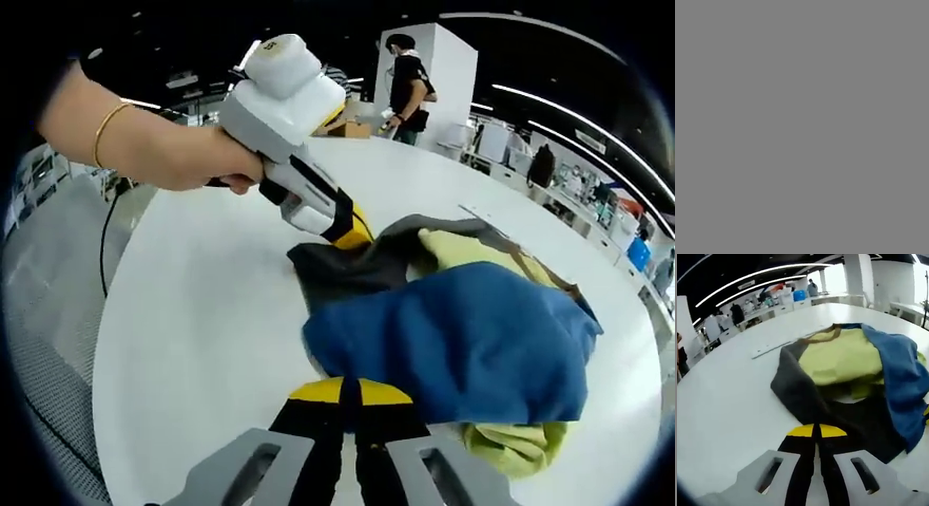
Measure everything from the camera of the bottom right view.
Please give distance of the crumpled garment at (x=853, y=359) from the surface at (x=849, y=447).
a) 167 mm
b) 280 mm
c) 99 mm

c

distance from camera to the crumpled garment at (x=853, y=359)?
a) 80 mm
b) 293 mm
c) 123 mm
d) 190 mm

c

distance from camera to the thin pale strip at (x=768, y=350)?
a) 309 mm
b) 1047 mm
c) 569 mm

a

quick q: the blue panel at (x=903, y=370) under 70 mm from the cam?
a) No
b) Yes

a

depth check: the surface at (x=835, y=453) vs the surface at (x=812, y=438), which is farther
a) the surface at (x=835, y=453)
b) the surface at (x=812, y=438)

b

